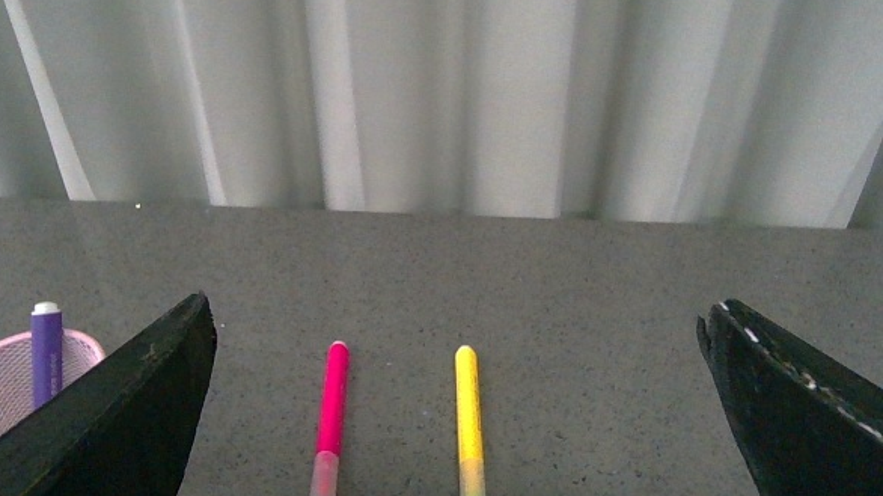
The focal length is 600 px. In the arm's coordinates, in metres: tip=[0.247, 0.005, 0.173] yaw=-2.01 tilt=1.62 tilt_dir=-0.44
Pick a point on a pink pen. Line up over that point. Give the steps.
Pink pen: at (338, 358)
Going straight down, the gripper lands: below the image
Gap right in the image ~ -0.063 m
Gap up in the image ~ 0.266 m
Image right, in the arm's axes = (cos(yaw), sin(yaw)) = (cos(-2.01), sin(-2.01)) = (-0.425, -0.905)
Image up, in the arm's axes = (-sin(yaw), cos(yaw)) = (0.905, -0.425)
Move = gap right * image right + gap up * image up = -0.063 * (-0.425, -0.905) + 0.266 * (0.905, -0.425) = (0.268, -0.056) m
New position = tip + move = (0.247, 0.005) + (0.268, -0.056) = (0.515, -0.051) m
Length of the move = sqrt(0.268**2 + (-0.056)**2) = 0.274 m
Already lined up (within 0.02 m)? 0.274 >= 0.02, so no
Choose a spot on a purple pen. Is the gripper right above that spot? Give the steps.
Purple pen: at (47, 317)
Going straight down, the gripper lands: below the image
Gap right in the image ~ -0.213 m
Gap up in the image ~ 0.185 m
Image right, in the arm's axes = (cos(yaw), sin(yaw)) = (cos(-2.01), sin(-2.01)) = (-0.425, -0.905)
Image up, in the arm's axes = (-sin(yaw), cos(yaw)) = (0.905, -0.425)
Move = gap right * image right + gap up * image up = -0.213 * (-0.425, -0.905) + 0.185 * (0.905, -0.425) = (0.258, 0.114) m
New position = tip + move = (0.247, 0.005) + (0.258, 0.114) = (0.505, 0.119) m
Length of the move = sqrt(0.258**2 + 0.114**2) = 0.282 m
Lined up (within 0.02 m)? 0.282 >= 0.02, so no
